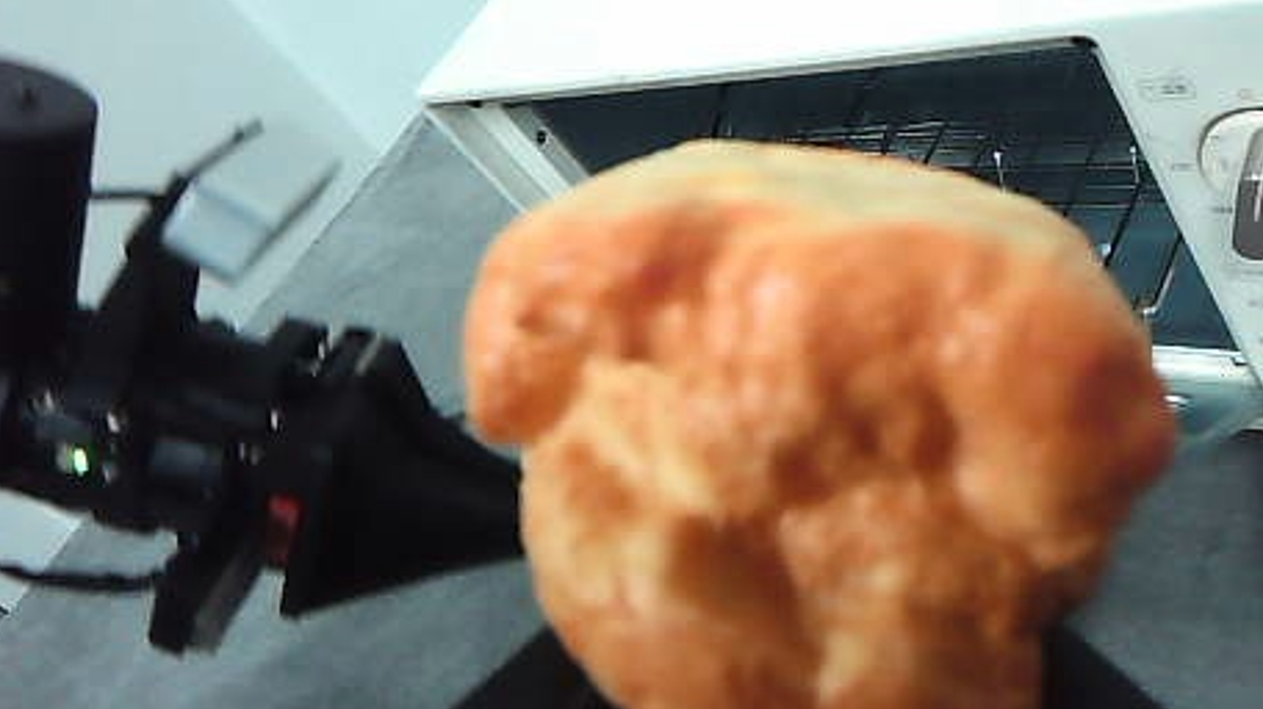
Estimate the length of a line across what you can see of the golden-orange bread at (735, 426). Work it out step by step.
Actual size: about 4.4 cm
Opposite edges: (472, 300), (1084, 593)
Apparent size = sqrt((1084 - 472)^2 + (593 - 300)^2) = 679 px
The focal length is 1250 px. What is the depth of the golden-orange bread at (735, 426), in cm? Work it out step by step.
Depth = focal length * actual size / apparent size = 1250 * 4.4 / 679 = 8.1 cm
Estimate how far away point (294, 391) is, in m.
0.372
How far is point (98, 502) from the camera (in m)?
0.362
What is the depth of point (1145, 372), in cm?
8.1
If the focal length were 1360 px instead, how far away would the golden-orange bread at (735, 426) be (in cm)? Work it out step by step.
Depth = focal length * actual size / apparent size = 1360 * 4.4 / 679 = 8.8 cm
